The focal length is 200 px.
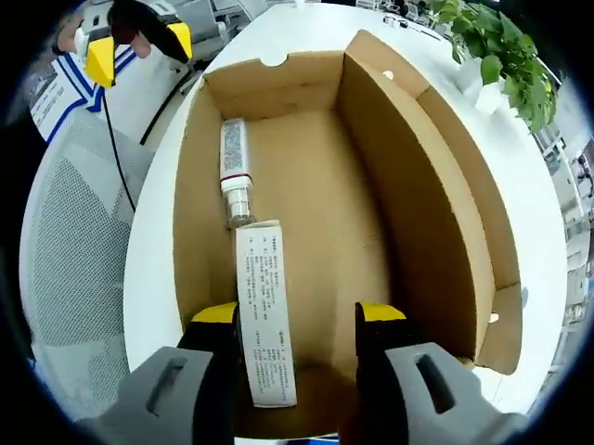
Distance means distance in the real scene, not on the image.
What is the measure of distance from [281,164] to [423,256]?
6.24 inches

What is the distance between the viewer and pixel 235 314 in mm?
92

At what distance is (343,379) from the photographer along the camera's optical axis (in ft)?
0.422

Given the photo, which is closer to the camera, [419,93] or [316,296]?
[316,296]

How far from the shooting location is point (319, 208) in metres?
0.182

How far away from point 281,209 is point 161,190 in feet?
0.516

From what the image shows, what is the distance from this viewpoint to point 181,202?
10.2 centimetres

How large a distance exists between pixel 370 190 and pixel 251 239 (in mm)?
135

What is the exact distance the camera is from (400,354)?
2.10 inches

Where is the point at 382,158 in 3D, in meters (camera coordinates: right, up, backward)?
(0.076, 0.054, -0.157)

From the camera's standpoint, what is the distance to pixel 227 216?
0.164m

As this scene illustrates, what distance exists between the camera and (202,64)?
1353 millimetres

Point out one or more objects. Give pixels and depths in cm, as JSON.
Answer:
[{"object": "tube", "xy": [234, 172], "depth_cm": 16.6}, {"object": "white carton", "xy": [265, 311], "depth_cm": 9.1}, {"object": "open shoe box", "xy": [422, 196], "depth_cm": 11.5}]

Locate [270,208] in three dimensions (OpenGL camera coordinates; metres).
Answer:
(-0.025, 0.011, -0.182)

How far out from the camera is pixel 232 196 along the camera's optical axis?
16.2cm

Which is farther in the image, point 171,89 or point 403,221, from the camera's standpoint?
point 171,89

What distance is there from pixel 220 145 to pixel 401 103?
0.180m

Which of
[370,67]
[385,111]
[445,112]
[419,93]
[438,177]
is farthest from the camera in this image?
[419,93]
